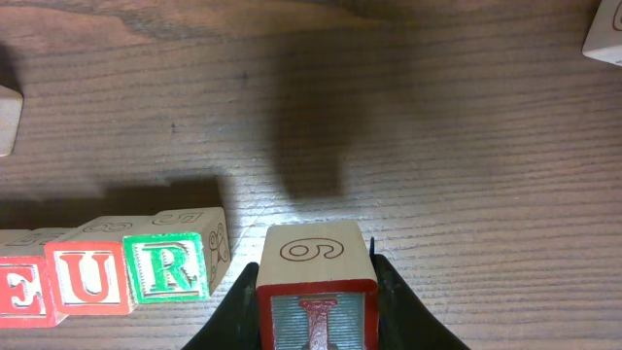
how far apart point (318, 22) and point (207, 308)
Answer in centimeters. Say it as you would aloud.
fourteen centimetres

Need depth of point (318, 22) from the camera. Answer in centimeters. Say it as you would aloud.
thirteen centimetres

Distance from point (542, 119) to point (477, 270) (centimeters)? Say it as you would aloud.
seven centimetres

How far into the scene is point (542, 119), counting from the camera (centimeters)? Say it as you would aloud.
thirteen centimetres

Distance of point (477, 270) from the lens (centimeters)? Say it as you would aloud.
fifteen centimetres

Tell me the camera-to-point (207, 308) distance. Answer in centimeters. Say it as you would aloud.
fifteen centimetres

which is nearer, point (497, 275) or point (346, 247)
point (346, 247)

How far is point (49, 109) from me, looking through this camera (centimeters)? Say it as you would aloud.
fourteen centimetres

